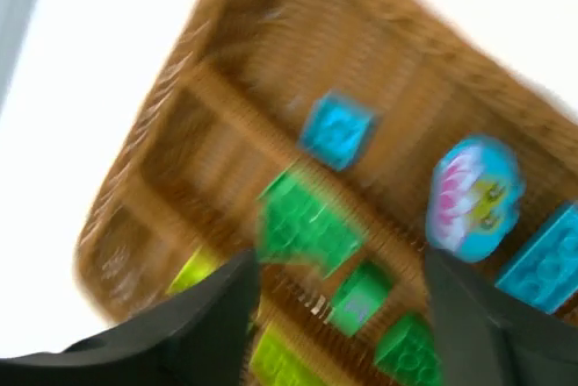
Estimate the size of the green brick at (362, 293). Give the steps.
Physical span: about 4.4 cm
Edge pixels: (334, 325), (382, 272)
Span in pixels = sqrt((382 - 334)^2 + (325 - 272)^2) = 72 px
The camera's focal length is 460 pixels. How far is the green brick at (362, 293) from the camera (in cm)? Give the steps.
Distance from the camera = focal length * physical span / span in pixels = 460 * 4.4 / 72 = 28.1 cm
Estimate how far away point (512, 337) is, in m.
0.077
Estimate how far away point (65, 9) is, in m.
0.370
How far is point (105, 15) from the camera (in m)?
0.356
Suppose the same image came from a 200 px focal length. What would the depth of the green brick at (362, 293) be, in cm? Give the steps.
Distance from the camera = focal length * physical span / span in pixels = 200 * 4.4 / 72 = 12.2 cm
